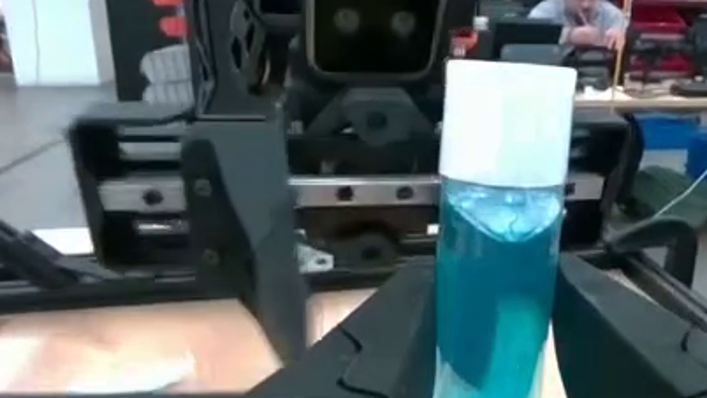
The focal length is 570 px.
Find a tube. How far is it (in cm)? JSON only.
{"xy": [510, 99], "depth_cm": 9.0}
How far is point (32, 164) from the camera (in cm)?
343.1
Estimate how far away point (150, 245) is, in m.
0.193
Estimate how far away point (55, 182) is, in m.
3.143
